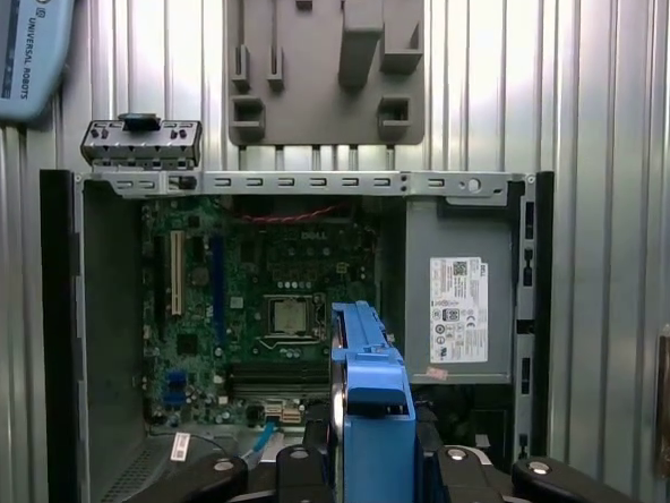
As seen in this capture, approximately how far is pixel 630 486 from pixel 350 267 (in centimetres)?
40.0

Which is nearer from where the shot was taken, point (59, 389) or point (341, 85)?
point (59, 389)

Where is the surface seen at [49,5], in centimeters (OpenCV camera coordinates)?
(-28.1, -24.2, 43.3)

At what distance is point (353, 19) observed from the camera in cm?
33.3

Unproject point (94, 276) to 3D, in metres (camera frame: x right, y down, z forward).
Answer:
(-0.182, 0.019, 0.335)

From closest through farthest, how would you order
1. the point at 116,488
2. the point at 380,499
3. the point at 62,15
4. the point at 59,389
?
the point at 380,499 < the point at 59,389 < the point at 116,488 < the point at 62,15

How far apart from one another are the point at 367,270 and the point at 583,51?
332 millimetres

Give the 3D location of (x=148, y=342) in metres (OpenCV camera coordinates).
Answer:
(-0.195, 0.095, 0.465)

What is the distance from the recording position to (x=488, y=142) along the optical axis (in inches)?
18.99

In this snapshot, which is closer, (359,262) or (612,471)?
(359,262)

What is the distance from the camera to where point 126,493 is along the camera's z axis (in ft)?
1.23

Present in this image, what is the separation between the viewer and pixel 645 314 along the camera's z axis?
49.1 cm

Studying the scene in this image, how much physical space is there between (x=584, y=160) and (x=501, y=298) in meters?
0.25

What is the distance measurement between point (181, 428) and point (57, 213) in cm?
27.2

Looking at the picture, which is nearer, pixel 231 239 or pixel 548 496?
pixel 548 496

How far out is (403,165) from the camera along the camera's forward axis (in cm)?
48.1

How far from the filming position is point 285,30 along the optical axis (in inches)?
18.38

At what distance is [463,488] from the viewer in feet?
0.32

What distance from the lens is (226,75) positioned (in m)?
0.47

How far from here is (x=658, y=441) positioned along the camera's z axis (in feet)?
1.63

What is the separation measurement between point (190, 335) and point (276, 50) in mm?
304

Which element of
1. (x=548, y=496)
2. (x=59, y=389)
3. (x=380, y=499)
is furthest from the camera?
(x=59, y=389)

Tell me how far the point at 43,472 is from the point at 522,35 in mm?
710
